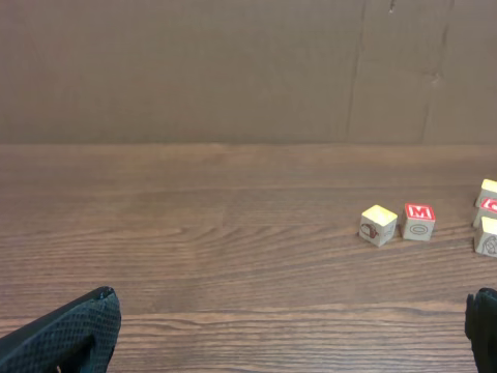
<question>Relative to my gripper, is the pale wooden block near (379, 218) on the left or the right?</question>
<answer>Right.</answer>
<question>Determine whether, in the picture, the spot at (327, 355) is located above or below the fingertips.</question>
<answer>Below.</answer>
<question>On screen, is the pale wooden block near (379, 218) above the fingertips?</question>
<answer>Yes.</answer>
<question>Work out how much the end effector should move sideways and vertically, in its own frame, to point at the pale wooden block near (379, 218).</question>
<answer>Right by 9.9 centimetres, then down by 12.3 centimetres.</answer>
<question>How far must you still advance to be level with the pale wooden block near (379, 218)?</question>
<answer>25.0 centimetres.</answer>
